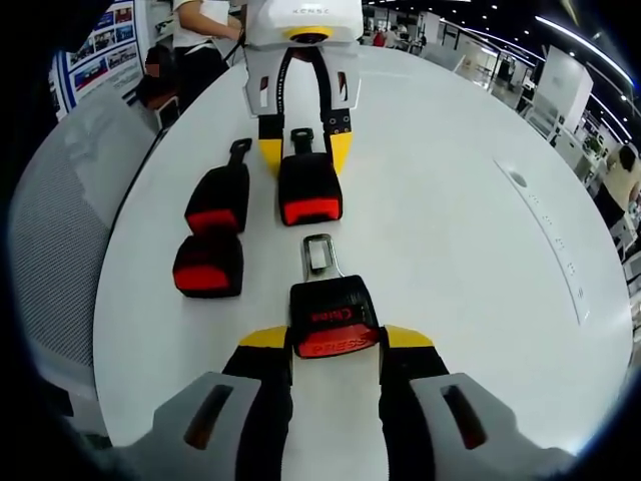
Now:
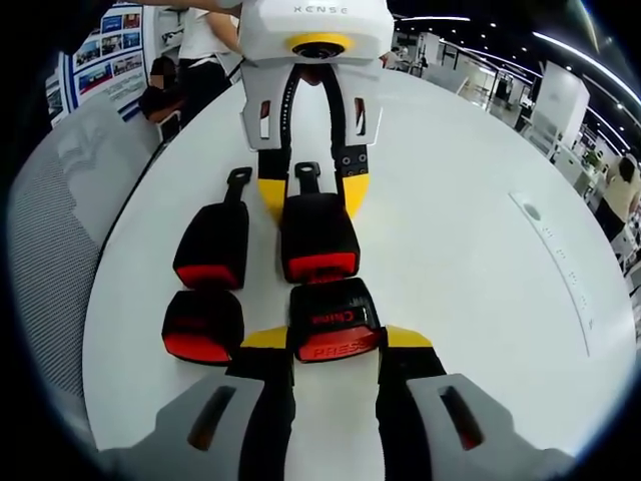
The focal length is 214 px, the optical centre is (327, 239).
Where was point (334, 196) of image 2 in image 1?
[323, 155]
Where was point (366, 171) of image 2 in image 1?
[349, 130]
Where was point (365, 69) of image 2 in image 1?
[345, 49]
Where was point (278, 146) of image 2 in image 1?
[275, 112]
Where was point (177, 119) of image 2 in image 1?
[176, 104]
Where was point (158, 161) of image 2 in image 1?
[163, 141]
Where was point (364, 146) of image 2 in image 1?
[347, 110]
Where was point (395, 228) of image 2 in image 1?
[379, 183]
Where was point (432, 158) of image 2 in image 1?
[420, 127]
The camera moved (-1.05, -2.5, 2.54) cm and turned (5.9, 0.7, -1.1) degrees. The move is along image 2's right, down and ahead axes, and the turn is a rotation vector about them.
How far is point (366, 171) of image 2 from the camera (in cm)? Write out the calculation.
In image 1: (349, 130)
Lens distortion: too large to triangulate
Depth ~ 15.9 cm
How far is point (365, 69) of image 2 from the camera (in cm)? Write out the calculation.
In image 1: (345, 49)
Lens distortion: too large to triangulate
Depth ~ 10.7 cm
